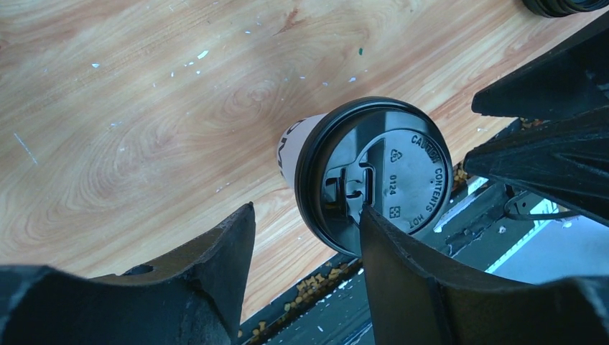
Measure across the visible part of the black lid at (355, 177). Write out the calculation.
Actual size ≈ 8.5 cm
Edge pixels: (297, 202), (444, 142)
Size in pixels = √((444 − 297)² + (202 − 142)²) = 159 px
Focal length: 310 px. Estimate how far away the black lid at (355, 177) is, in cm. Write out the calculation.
Depth = focal length × actual size ÷ size in pixels = 310 × 8.5 ÷ 159 = 16.6 cm
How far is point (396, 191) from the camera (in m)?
0.165
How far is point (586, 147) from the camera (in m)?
0.117
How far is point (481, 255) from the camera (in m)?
0.376
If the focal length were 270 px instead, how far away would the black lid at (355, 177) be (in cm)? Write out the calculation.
Depth = focal length × actual size ÷ size in pixels = 270 × 8.5 ÷ 159 = 14.4 cm
